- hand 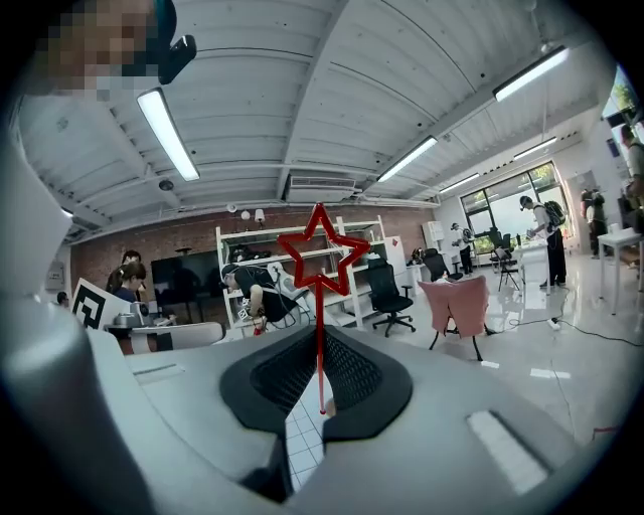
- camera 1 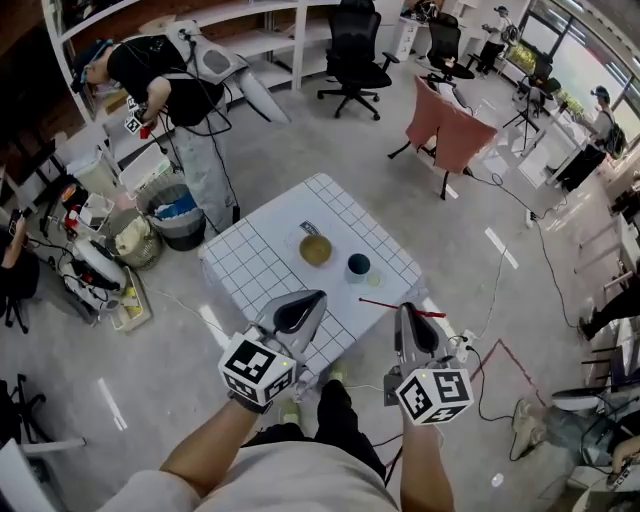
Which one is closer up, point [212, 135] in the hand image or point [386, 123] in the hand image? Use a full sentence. From the camera's viewpoint, the closer of point [212, 135] in the hand image and point [386, 123] in the hand image is point [212, 135] in the hand image.
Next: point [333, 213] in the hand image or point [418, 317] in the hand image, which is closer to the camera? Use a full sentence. Of point [333, 213] in the hand image and point [418, 317] in the hand image, the one in front from the camera's view is point [418, 317] in the hand image.
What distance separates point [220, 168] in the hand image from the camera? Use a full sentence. The distance between the lens and point [220, 168] in the hand image is 1.6 meters.
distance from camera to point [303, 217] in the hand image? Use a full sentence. By my estimate, point [303, 217] in the hand image is 3.1 meters from the camera.
